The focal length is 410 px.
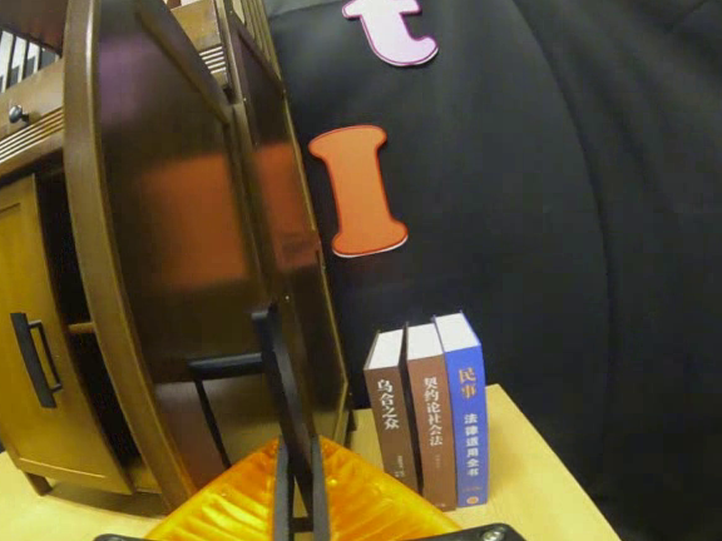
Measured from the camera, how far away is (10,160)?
350mm

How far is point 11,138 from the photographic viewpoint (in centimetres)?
34.7

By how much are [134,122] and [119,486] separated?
1.905 ft

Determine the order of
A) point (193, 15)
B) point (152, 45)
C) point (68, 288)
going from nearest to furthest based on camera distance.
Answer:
point (152, 45) → point (193, 15) → point (68, 288)

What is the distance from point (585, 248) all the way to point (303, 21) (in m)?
0.937

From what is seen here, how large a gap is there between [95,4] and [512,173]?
887 mm

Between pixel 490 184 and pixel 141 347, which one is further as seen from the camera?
pixel 490 184

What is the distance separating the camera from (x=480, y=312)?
87.3 centimetres

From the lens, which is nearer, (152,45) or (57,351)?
(152,45)

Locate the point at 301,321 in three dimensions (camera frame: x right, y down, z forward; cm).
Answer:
(-6.8, 6.7, 45.7)

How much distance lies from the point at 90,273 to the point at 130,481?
1.789ft

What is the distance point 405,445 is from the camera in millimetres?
418

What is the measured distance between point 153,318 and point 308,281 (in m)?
0.437

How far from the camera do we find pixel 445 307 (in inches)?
34.33

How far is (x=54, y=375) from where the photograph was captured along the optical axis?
0.391 metres

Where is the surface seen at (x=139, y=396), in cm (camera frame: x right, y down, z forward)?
(-5.9, 4.1, 9.4)

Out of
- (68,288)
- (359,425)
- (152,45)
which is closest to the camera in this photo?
(152,45)

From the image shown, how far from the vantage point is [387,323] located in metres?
0.875

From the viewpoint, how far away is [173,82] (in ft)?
0.578

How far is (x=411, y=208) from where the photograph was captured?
2.804 feet

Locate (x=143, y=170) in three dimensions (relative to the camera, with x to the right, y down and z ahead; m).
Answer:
(-0.075, -0.040, 0.122)

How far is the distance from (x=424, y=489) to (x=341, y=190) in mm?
664

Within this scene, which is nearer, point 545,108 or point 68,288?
point 68,288
